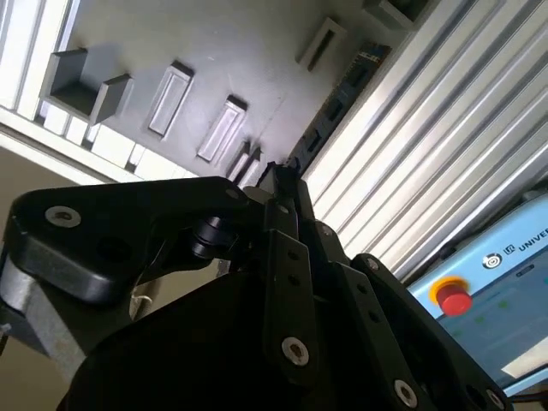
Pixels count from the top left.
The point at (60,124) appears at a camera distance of 28.1 centimetres.
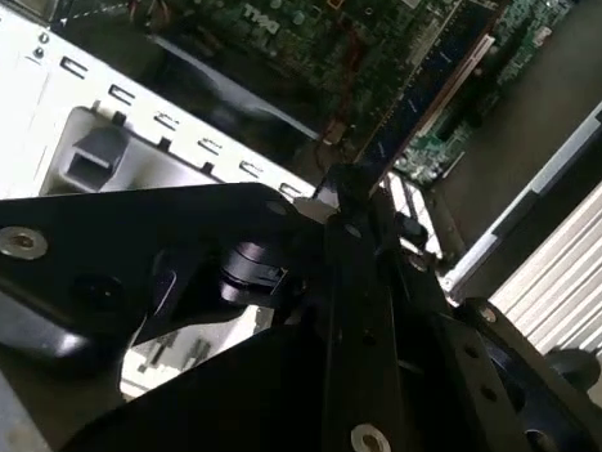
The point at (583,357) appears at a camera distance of 51.4 centimetres.
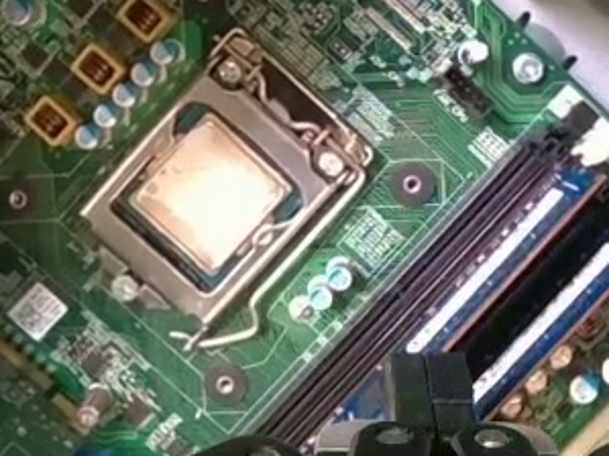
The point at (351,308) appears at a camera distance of 22.2 centimetres.
